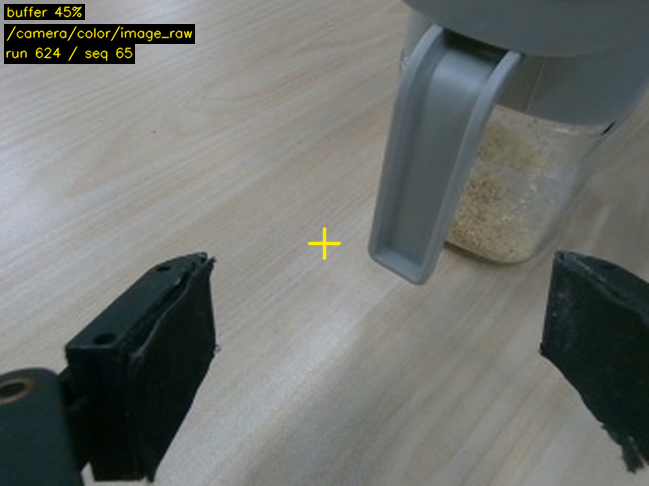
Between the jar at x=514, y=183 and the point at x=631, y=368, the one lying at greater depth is the jar at x=514, y=183.
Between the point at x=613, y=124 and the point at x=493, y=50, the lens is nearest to the point at x=493, y=50.
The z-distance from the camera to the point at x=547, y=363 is 0.15 m.
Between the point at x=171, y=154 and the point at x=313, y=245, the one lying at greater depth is the point at x=171, y=154.
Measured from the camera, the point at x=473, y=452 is 0.13 m away.
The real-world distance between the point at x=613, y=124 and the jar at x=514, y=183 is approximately 0.03 m.
